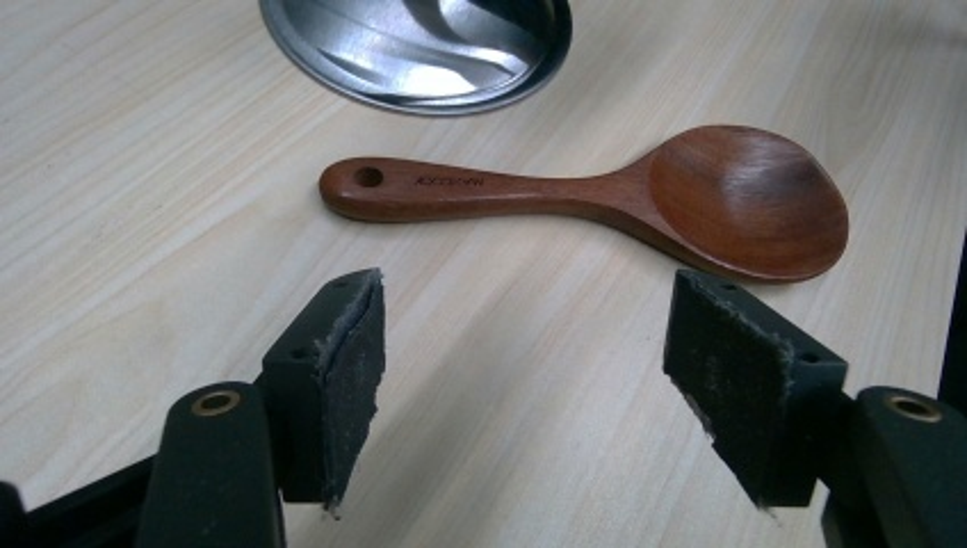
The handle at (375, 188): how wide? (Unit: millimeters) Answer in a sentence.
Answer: It's about 19 mm across.
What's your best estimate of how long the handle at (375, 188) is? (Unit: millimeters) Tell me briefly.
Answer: Approximately 103 mm.
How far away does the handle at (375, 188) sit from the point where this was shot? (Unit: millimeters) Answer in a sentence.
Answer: The depth is 175 mm.
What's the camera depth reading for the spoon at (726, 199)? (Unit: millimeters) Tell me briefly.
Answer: 209 mm, roughly.
